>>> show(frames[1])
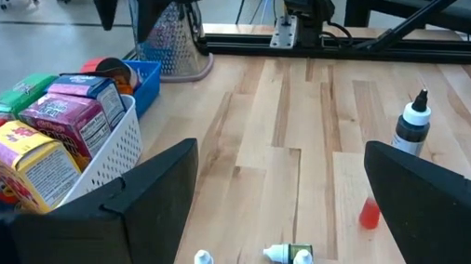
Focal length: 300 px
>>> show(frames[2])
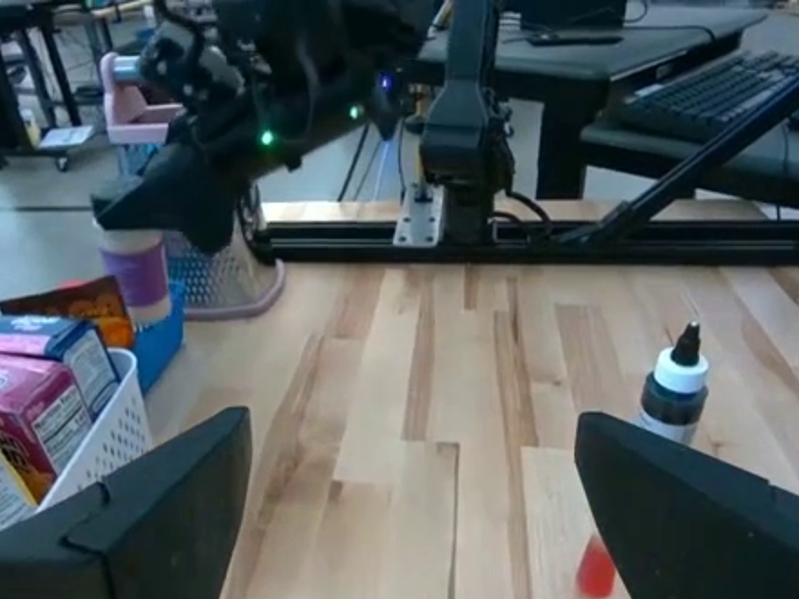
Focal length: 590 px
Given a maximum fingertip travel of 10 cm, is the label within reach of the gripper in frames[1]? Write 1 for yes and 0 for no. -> 0
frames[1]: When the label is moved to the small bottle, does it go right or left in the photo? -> right
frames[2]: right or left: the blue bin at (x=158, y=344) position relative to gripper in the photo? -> left
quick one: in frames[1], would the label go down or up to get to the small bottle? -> up
